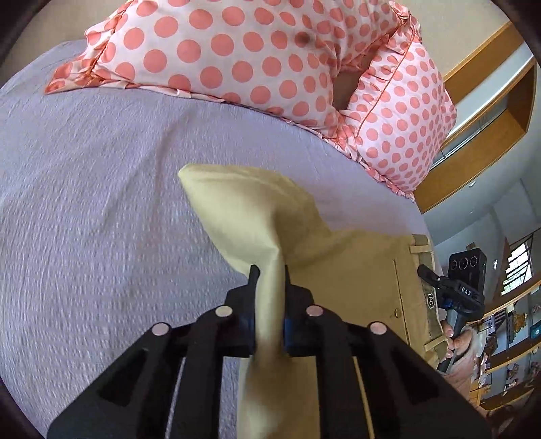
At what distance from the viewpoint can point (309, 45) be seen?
0.227 m

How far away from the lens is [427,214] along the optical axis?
1.604m

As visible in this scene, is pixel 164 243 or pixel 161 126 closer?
pixel 164 243

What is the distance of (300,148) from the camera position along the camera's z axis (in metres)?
0.287

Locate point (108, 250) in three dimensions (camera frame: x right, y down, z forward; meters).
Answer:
(-0.095, 0.018, 0.093)

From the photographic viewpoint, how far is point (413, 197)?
2.075ft

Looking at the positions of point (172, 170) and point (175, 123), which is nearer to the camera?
point (172, 170)

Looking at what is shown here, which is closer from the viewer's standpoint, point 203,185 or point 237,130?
point 203,185

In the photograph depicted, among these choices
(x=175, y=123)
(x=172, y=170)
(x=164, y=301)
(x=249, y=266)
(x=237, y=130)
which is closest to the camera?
(x=164, y=301)

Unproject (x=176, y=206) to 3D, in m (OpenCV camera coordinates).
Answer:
(-0.066, -0.010, 0.137)

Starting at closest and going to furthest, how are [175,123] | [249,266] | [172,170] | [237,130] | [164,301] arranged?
[164,301] → [249,266] → [172,170] → [175,123] → [237,130]

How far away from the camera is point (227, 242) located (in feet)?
0.412

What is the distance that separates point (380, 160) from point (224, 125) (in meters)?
0.365

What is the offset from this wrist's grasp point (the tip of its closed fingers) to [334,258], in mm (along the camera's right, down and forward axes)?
(61, 1, 58)

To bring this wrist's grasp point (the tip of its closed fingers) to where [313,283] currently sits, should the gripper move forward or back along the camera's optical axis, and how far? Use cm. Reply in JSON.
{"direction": "forward", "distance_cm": 3.5}

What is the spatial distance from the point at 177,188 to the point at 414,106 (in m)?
0.500

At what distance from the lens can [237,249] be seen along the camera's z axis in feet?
0.405

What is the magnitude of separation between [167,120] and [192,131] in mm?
30

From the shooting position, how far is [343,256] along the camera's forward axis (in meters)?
0.196

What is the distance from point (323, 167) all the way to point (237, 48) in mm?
209

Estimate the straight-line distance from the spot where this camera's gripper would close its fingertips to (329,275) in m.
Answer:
0.073

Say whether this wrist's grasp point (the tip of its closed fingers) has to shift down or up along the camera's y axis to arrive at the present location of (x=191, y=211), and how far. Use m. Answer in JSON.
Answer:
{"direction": "up", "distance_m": 0.041}

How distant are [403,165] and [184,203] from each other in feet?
1.656

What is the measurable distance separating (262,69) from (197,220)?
0.209 m

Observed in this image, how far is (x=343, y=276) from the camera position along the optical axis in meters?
0.185

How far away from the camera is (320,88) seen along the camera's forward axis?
27.8cm

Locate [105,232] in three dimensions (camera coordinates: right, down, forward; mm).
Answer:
(-100, 7, 97)
